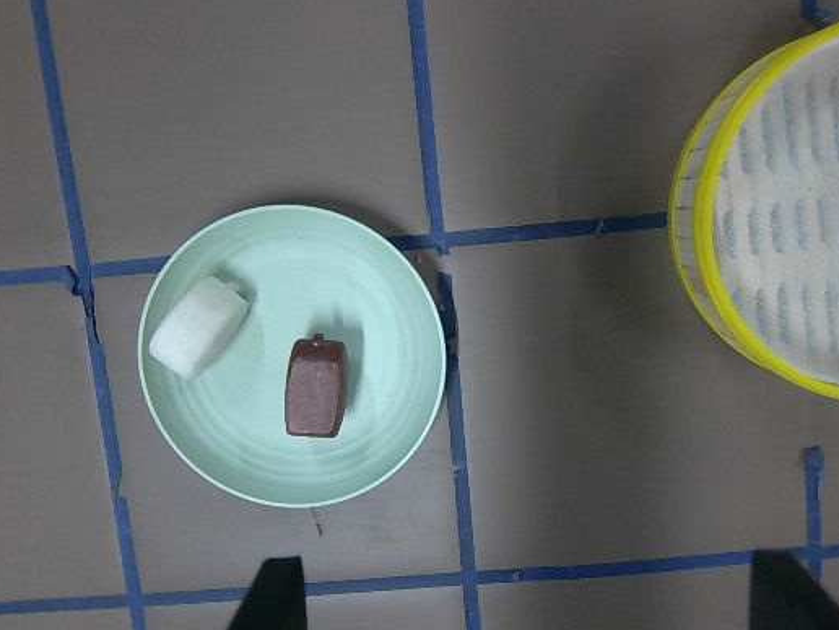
Q: How wide is the pale green plate at (314, 271) from the gripper's point of view, in m?
A: 0.198 meters
